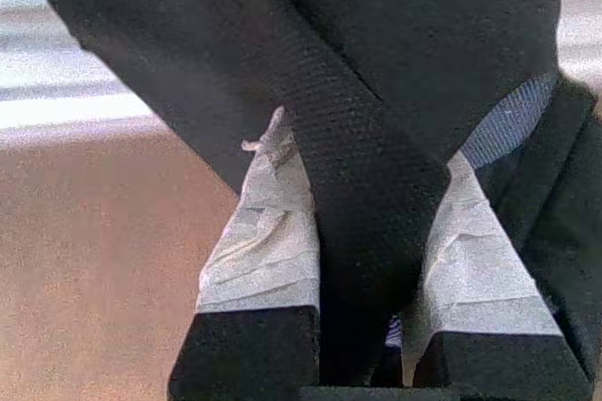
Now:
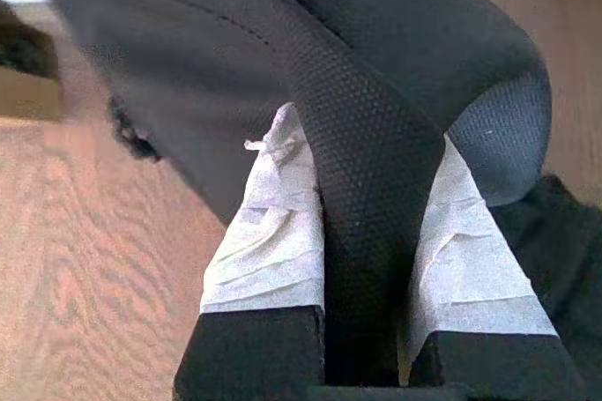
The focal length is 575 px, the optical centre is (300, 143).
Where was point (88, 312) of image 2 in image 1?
out of view
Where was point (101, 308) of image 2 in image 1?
out of view
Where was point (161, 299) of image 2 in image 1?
out of view
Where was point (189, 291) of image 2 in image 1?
out of view
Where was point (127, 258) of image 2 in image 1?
out of view
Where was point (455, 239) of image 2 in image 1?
on the gripper
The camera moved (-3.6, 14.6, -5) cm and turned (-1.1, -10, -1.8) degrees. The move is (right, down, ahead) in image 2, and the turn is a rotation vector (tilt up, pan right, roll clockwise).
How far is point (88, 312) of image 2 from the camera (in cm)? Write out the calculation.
Match in image 1: out of view, so can't triangulate
Depth by eye ≈ 57.3 cm
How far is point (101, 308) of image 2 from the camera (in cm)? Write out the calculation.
Match in image 1: out of view, so can't triangulate
Depth by eye ≈ 57.2 cm
